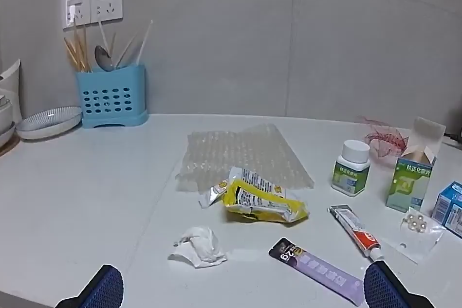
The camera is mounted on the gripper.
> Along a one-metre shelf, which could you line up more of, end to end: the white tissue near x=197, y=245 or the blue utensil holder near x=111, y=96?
the white tissue
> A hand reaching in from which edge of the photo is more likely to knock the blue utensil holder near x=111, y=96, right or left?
left
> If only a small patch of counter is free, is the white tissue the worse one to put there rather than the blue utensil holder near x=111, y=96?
no
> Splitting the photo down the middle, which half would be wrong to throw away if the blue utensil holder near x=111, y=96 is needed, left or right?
left
